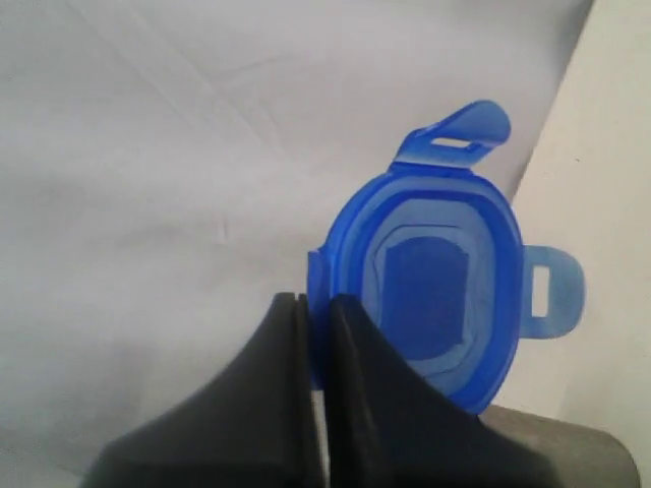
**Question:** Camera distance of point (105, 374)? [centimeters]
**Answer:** 43.3 cm.

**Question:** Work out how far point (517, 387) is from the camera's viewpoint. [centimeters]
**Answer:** 44.1 cm.

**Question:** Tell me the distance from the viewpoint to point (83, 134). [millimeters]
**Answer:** 396 mm.

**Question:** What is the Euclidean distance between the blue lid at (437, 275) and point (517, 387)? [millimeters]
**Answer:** 345 mm.

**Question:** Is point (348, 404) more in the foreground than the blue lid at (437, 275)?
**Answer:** Yes.

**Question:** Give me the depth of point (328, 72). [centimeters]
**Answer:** 42.8 cm.

